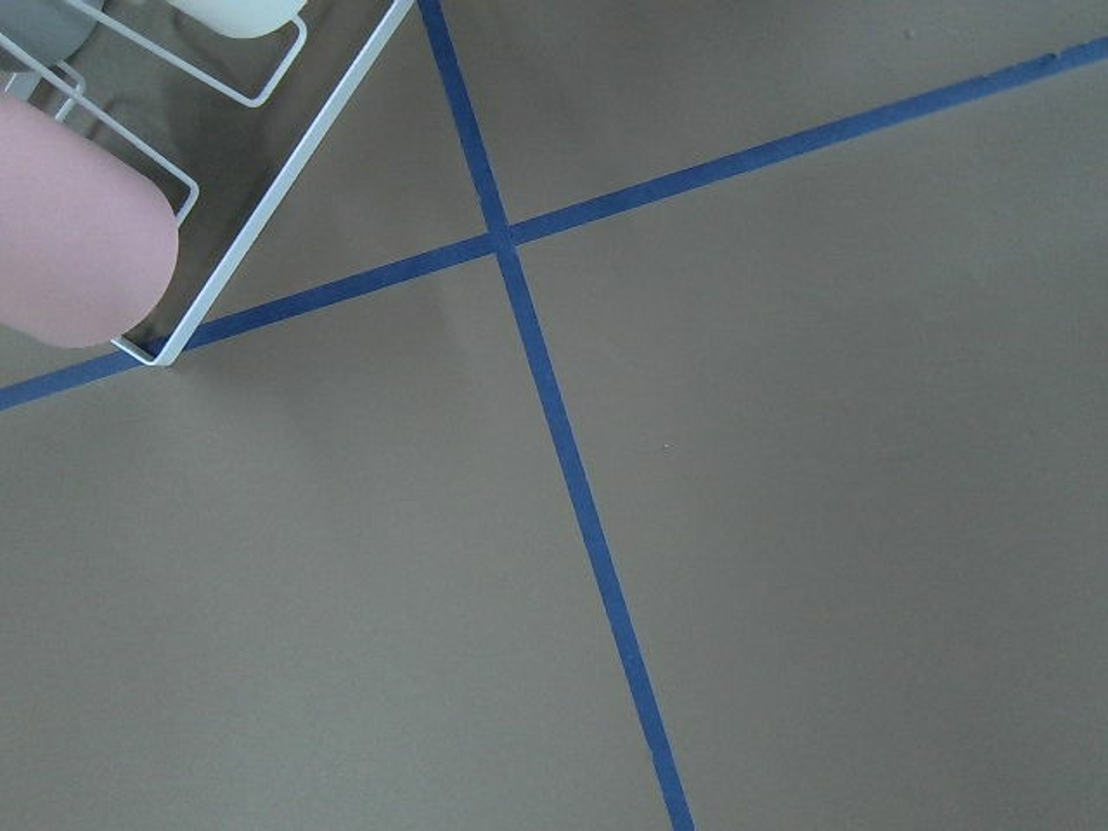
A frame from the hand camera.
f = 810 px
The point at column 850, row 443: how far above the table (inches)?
0.0
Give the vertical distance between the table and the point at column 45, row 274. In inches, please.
4.0
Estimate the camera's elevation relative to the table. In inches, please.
15.0
